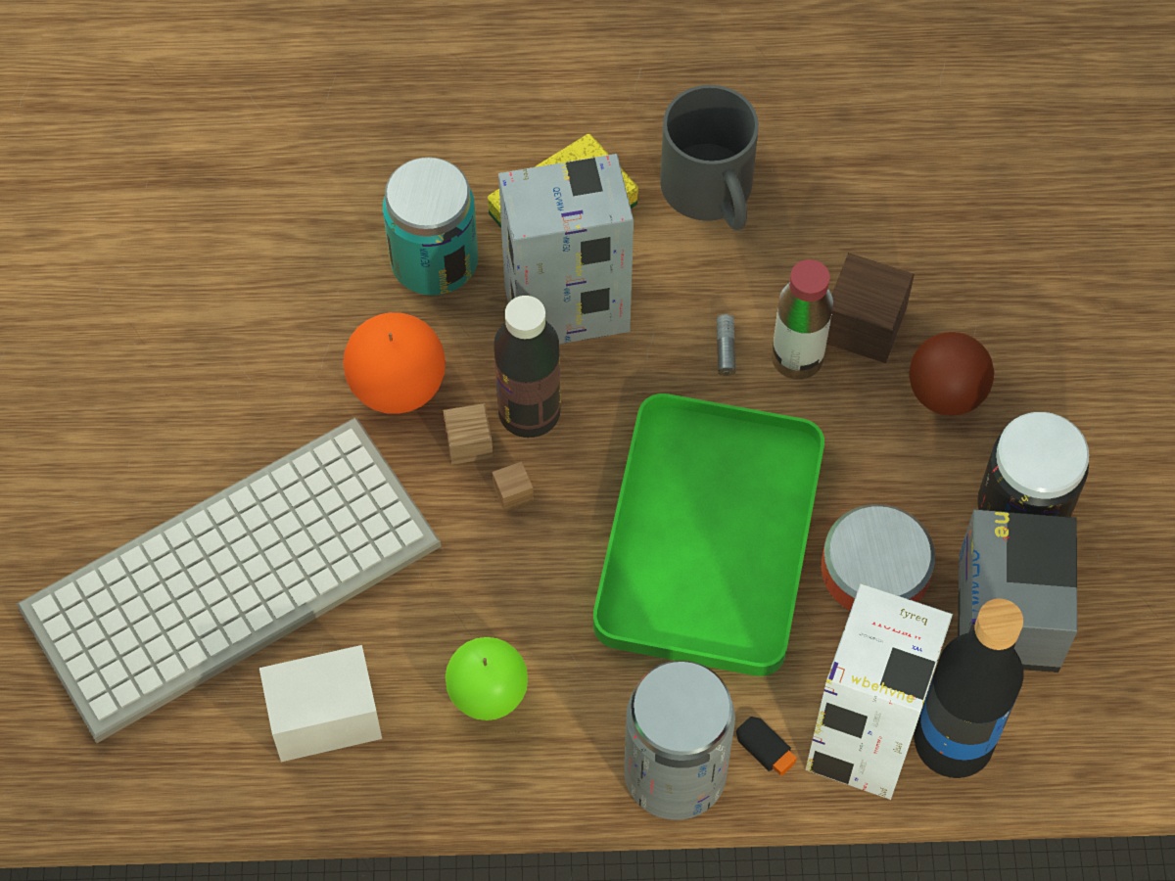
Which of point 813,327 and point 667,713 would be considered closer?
point 667,713

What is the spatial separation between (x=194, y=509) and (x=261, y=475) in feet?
0.194

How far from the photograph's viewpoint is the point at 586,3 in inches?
84.57

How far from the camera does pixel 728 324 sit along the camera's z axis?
6.505ft

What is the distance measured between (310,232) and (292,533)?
285 millimetres

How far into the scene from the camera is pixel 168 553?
188.9cm

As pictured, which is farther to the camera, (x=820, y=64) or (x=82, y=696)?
(x=820, y=64)

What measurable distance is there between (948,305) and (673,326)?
22.7cm

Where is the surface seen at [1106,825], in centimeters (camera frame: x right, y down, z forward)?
(38.4, 28.5, 180.6)

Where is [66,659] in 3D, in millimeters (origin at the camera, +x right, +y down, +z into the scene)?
(-394, 165, 1846)

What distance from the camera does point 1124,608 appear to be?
6.181ft

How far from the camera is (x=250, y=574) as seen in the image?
187.8cm

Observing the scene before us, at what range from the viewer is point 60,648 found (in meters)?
1.849

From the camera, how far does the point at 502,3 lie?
2148mm

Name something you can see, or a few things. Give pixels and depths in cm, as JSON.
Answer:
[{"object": "bottle", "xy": [527, 369], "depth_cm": 185.3}]

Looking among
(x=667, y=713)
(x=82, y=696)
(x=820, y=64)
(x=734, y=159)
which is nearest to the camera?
(x=667, y=713)

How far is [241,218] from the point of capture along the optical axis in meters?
2.045

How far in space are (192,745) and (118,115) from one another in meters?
0.580
